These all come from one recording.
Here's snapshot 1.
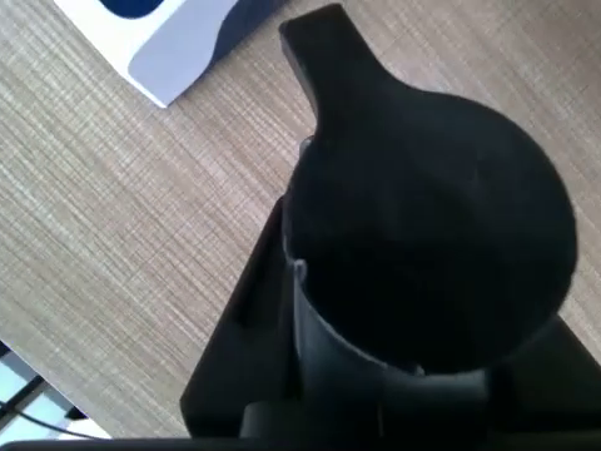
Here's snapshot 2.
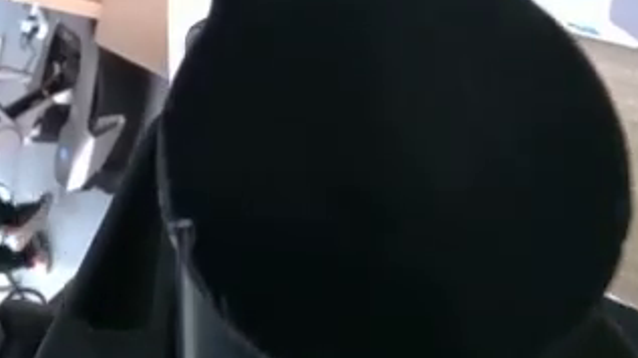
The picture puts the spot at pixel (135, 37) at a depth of 79.0 cm.
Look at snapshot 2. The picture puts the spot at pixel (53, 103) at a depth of 214.3 cm.
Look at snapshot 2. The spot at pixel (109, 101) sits 204.7 cm from the camera.
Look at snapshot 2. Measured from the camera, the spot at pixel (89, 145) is 201.7 cm away.
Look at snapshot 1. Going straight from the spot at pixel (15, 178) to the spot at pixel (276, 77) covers 12.2 cm.
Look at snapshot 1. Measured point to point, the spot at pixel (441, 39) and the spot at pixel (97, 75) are 14.9 cm apart.
